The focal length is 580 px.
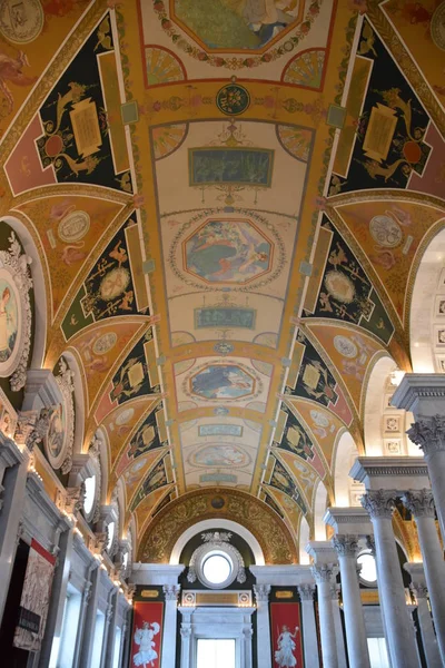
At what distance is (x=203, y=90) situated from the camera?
29.2 ft

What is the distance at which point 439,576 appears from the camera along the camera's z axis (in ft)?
31.8

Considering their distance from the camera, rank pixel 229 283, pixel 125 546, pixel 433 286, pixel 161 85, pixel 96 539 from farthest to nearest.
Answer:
1. pixel 125 546
2. pixel 96 539
3. pixel 229 283
4. pixel 433 286
5. pixel 161 85

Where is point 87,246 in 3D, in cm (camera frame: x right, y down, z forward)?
(-251, -162, 1072)

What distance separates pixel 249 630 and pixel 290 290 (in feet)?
52.5

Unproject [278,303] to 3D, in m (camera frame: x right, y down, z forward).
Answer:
(1.32, -0.72, 13.57)

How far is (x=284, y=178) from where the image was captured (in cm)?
1034

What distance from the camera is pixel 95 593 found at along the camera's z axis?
15547mm

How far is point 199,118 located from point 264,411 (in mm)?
11326

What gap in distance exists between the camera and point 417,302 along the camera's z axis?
10.5m

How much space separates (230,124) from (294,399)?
935 centimetres

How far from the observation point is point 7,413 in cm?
932

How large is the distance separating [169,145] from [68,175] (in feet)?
5.76

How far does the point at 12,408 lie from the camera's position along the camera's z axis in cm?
957

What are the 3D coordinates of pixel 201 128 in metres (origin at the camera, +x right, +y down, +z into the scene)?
(-0.34, -3.39, 9.51)

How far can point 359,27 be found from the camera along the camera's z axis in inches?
301

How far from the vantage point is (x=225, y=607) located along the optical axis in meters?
23.3

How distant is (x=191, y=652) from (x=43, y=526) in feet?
46.0

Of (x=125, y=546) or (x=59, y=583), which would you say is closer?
(x=59, y=583)

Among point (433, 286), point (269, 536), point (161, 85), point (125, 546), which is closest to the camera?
point (161, 85)

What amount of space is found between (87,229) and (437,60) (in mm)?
6257

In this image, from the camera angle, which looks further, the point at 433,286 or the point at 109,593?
the point at 109,593

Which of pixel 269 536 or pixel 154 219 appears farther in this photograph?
pixel 269 536
